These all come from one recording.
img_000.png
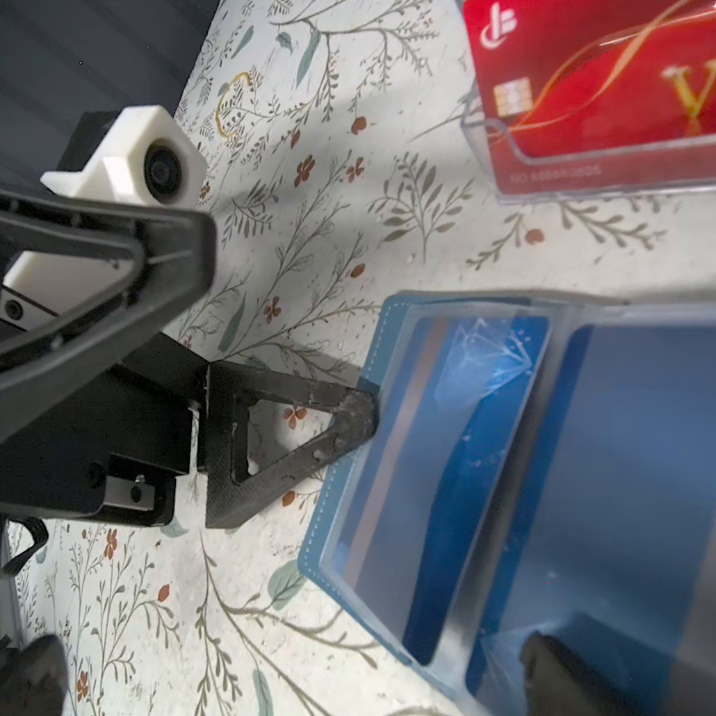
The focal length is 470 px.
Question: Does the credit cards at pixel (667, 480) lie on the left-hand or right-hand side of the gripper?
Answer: right

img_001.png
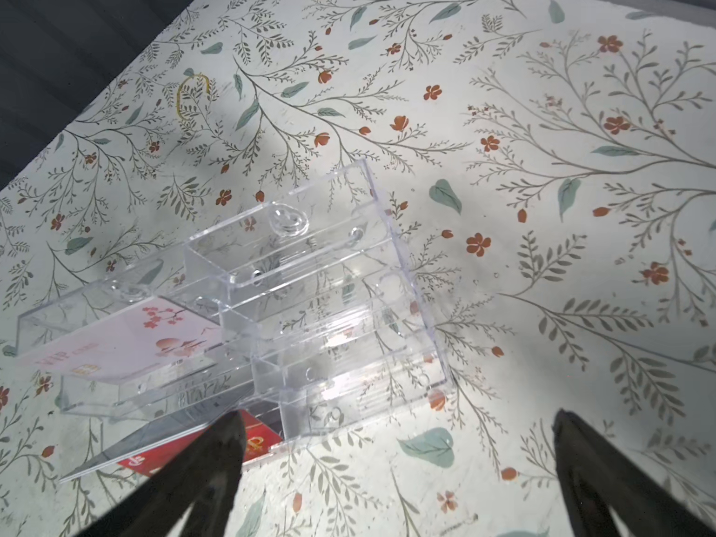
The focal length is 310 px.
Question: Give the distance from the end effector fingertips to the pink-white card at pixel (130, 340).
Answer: 16.0 cm

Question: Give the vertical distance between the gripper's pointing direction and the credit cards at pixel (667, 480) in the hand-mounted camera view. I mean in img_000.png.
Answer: up: 3.6 cm

